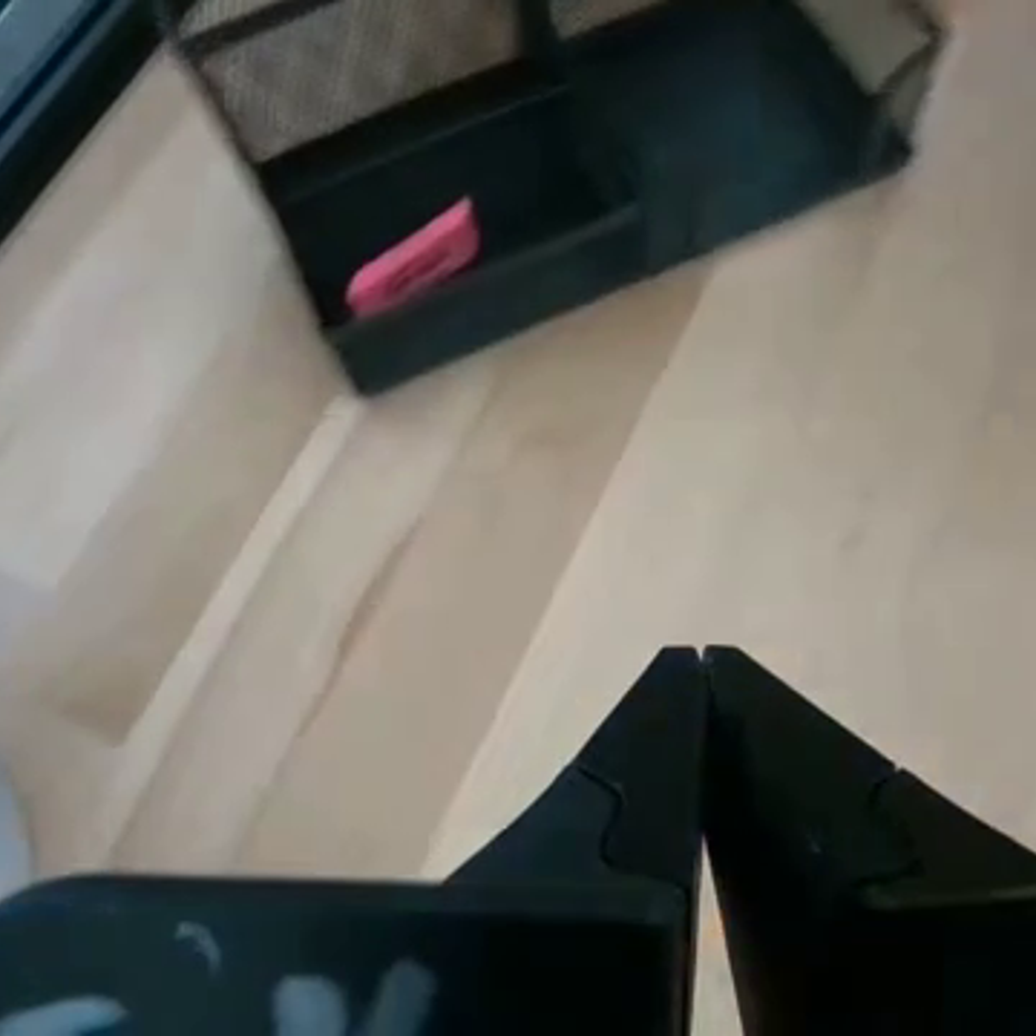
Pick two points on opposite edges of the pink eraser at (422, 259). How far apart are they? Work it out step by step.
Real size: about 4.8 cm
Edges: (352, 309), (475, 223)
Size in the image = sqrt((475 - 352)^2 + (309 - 223)^2) = 150 px
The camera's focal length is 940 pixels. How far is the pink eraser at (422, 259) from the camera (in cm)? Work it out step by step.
Depth = focal length * real size / size in the image = 940 * 4.8 / 150 = 30.1 cm
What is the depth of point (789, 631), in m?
0.264
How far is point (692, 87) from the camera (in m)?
0.332
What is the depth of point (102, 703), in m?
0.265
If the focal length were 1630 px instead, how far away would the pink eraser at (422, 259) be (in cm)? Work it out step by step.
Depth = focal length * real size / size in the image = 1630 * 4.8 / 150 = 52.2 cm
